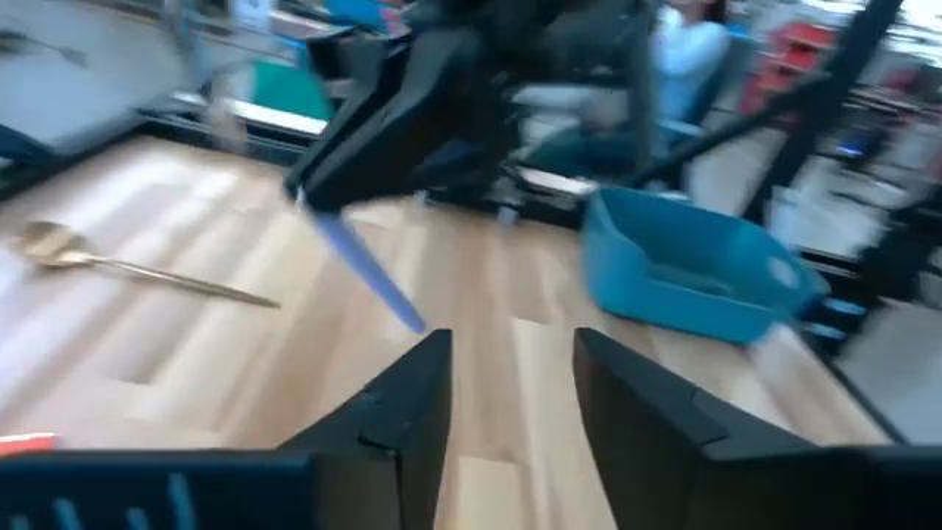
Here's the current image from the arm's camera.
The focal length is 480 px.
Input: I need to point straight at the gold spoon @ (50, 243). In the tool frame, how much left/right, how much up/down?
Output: Left by 30.7cm and down by 4.1cm.
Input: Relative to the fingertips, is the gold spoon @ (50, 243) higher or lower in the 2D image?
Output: Higher.
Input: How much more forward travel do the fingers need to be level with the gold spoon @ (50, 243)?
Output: 21.8cm.
